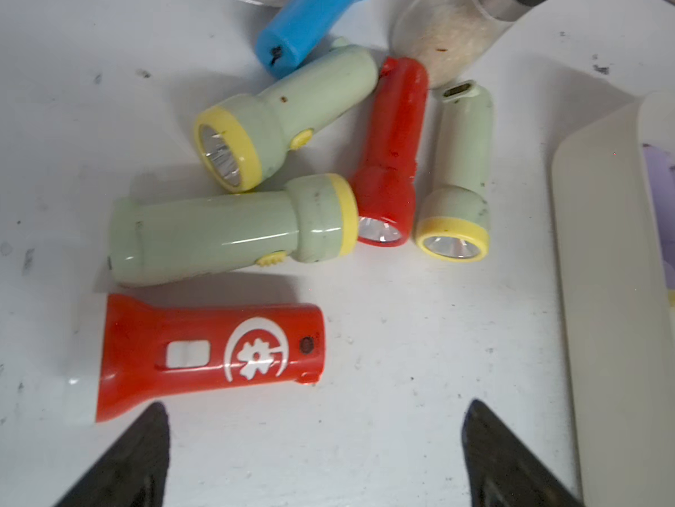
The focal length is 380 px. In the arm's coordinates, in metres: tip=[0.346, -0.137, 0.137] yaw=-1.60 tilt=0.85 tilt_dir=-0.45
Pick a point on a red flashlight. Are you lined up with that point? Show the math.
Red flashlight: pixel (389, 140)
Where the gripper would land if lowered straight down: (232, 373)
Gap right in the picture ≈ 0.089 m
Gap up in the picture ≈ 0.123 m
Picture right, in the arm's axes = (cos(yaw), sin(yaw)) = (cos(-1.60), sin(-1.60)) = (-0.029, -1.000)
Picture up, in the arm's axes = (-sin(yaw), cos(yaw)) = (1.000, -0.029)
Move = gap right · picture right + gap up · picture up = 0.089 · (-0.029, -1.000) + 0.123 · (1.000, -0.029) = (0.120, -0.093) m
New position = tip + move = (0.346, -0.137) + (0.120, -0.093) = (0.466, -0.230) m
Distance to move = √(0.120² + (-0.093)²) = 0.152 m
Lined up (within 0.02 m)? 0.152 ≥ 0.02, so no
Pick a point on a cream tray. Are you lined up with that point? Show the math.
Cream tray: pixel (609, 280)
Where the gripper would land if lowered straight down: (232, 373)
Gap right in the picture ≈ 0.264 m
Gap up in the picture ≈ 0.047 m
Picture right, in the arm's axes = (cos(yaw), sin(yaw)) = (cos(-1.60), sin(-1.60)) = (-0.029, -1.000)
Picture up, in the arm's axes = (-sin(yaw), cos(yaw)) = (1.000, -0.029)
Move = gap right · picture right + gap up · picture up = 0.264 · (-0.029, -1.000) + 0.047 · (1.000, -0.029) = (0.039, -0.265) m
New position = tip + move = (0.346, -0.137) + (0.039, -0.265) = (0.385, -0.402) m
Distance to move = √(0.039² + (-0.265)²) = 0.268 m
Lined up (within 0.02 m)? 0.268 ≥ 0.02, so no
